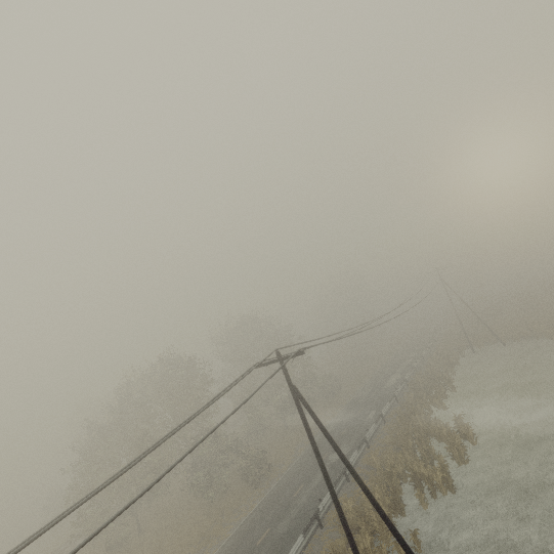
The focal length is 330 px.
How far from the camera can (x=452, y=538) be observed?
59.7ft

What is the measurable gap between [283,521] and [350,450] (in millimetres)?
9705

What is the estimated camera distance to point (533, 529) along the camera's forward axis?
1694cm

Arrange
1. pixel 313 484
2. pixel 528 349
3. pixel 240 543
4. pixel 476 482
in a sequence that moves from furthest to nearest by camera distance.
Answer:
pixel 528 349 → pixel 313 484 → pixel 240 543 → pixel 476 482

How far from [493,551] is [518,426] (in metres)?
12.5

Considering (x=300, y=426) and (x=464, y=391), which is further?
(x=300, y=426)

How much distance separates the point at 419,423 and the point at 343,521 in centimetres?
1856

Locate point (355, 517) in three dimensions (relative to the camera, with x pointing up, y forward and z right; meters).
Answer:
(-15.10, 21.15, 4.86)

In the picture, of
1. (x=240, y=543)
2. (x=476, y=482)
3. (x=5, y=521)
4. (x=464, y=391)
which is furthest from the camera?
(x=5, y=521)

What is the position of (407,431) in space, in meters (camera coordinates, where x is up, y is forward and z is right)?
(-13.29, 28.92, 11.02)

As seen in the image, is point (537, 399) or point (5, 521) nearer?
point (537, 399)

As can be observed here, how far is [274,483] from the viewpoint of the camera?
3122 cm

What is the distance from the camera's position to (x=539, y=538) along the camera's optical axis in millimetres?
16394

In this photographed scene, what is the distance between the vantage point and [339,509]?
46.7 ft

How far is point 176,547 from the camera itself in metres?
27.0
